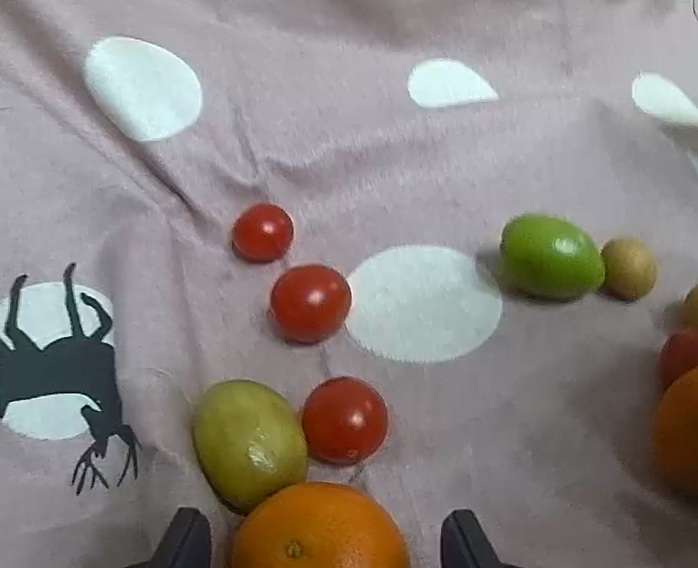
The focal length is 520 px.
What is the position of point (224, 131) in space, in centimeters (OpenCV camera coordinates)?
(-6.4, -8.3, 25.9)

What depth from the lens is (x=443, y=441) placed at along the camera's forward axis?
163 millimetres

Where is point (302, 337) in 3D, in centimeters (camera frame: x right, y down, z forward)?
(-1.8, 2.0, 19.8)

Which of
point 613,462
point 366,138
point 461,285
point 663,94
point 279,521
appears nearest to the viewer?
point 279,521

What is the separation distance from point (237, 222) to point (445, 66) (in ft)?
0.645

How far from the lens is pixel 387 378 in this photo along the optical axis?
7.36 inches

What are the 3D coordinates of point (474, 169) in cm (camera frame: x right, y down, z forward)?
(7.0, -6.6, 27.8)

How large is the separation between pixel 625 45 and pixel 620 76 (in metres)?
0.036

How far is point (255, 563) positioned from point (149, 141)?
0.681 ft

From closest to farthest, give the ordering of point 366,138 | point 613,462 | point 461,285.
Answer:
point 613,462 < point 461,285 < point 366,138

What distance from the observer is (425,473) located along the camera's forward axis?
15.4cm

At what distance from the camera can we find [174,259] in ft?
0.694

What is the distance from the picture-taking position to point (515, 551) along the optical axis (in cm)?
12.8

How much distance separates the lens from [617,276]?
0.196 m

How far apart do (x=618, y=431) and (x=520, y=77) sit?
28.6 cm

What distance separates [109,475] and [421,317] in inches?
5.46

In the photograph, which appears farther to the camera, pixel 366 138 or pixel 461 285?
pixel 366 138

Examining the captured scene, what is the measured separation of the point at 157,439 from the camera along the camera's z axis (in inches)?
5.39

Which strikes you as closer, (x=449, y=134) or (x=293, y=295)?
(x=293, y=295)

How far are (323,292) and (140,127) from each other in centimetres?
13.3

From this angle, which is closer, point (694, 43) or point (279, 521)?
point (279, 521)

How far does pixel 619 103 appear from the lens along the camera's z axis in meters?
0.365

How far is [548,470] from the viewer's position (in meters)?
0.148
